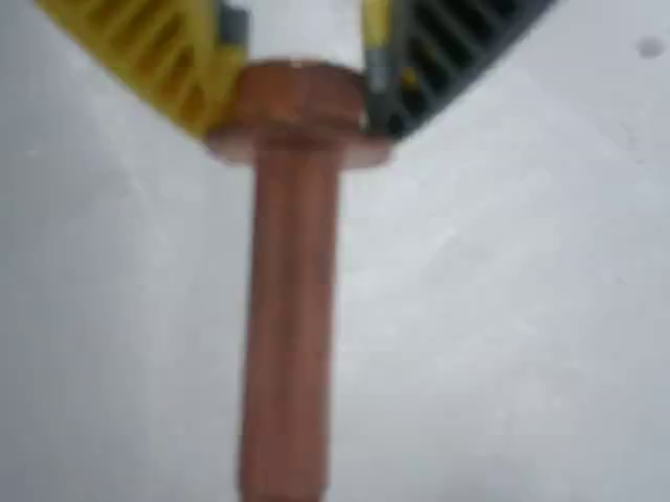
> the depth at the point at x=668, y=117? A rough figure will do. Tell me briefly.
The camera is separated from the point at x=668, y=117 by 169 millimeters.
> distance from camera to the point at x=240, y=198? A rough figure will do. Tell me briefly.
The distance from the camera to the point at x=240, y=198 is 163 millimeters.
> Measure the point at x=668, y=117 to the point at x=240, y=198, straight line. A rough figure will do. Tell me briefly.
The point at x=668, y=117 and the point at x=240, y=198 are 154 millimeters apart.
